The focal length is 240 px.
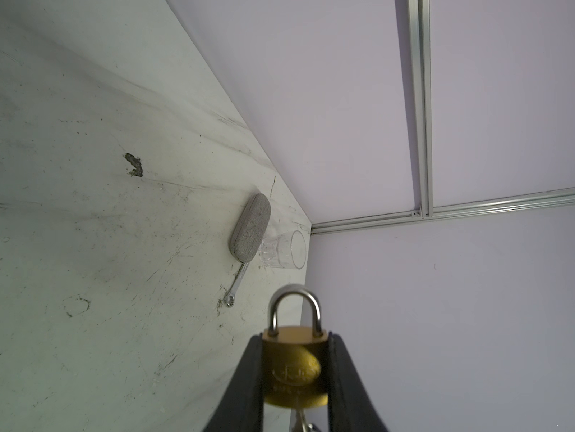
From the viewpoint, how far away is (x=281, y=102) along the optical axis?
1.828 ft

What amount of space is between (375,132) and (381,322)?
1.615 ft

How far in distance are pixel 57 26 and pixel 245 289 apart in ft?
1.471

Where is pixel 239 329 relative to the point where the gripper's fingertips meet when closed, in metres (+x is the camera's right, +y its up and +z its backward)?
(-0.096, -0.157, -0.388)

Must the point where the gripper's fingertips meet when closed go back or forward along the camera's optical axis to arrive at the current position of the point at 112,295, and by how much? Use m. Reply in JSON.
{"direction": "forward", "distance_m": 0.202}

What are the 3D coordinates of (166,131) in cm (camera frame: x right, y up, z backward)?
(-19.0, 12.5, -39.0)

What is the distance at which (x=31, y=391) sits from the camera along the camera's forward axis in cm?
23.0

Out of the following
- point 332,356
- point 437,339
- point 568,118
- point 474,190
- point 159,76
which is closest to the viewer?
point 332,356

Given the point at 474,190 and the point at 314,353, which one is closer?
the point at 314,353

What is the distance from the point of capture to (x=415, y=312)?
2.183 feet

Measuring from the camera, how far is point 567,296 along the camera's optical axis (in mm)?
539

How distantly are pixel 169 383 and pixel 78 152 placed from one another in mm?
299

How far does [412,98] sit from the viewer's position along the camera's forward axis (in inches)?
19.46

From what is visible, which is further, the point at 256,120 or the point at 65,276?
the point at 256,120

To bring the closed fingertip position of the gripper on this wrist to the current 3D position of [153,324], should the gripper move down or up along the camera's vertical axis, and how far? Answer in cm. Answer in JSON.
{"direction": "down", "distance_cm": 8.6}

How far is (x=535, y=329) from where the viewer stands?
539 mm

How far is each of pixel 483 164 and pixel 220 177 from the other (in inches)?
25.06

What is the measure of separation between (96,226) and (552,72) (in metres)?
0.751

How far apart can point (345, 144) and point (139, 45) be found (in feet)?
1.492

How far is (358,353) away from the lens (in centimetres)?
68.4

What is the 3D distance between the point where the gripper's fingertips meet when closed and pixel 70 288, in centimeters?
28.5

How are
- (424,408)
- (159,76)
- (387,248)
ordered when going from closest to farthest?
1. (159,76)
2. (424,408)
3. (387,248)

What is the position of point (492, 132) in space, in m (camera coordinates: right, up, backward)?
(0.457, 0.174, -0.520)

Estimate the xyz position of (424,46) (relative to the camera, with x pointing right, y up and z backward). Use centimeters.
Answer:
(23.6, 27.2, -40.6)

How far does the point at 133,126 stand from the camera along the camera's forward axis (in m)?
0.344

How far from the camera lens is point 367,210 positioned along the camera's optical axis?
0.823 m

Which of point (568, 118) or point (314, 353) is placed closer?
point (314, 353)
